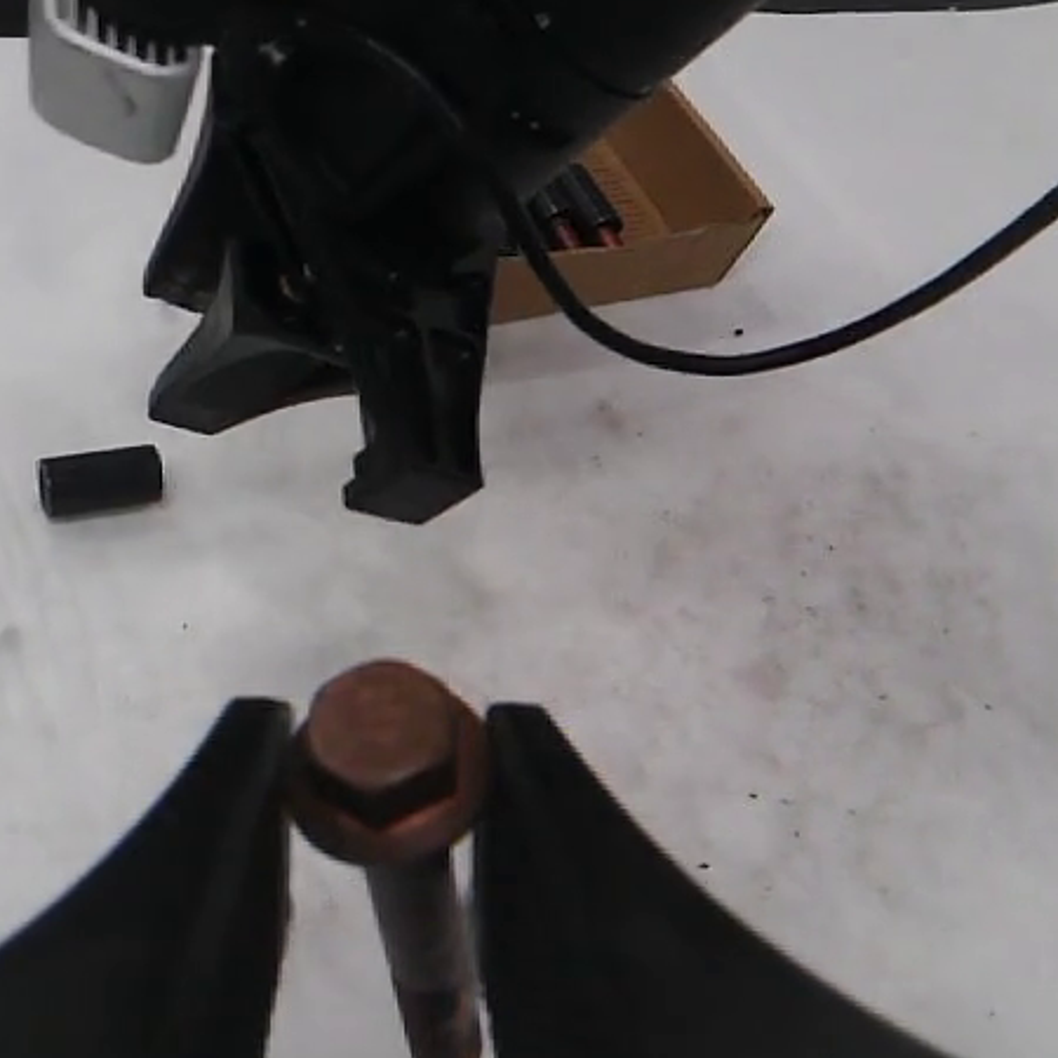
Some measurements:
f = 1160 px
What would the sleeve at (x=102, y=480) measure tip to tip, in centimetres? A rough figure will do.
Looks like 4 centimetres.

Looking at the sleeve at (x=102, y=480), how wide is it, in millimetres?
It's about 18 millimetres across.

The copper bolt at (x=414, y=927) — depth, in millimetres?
Depth: 125 millimetres.

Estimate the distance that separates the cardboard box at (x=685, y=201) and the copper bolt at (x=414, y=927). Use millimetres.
I'd say 421 millimetres.

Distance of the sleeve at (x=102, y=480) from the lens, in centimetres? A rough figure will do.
Its depth is about 34 centimetres.

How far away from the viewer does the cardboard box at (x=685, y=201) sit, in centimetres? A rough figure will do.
Its depth is about 49 centimetres.

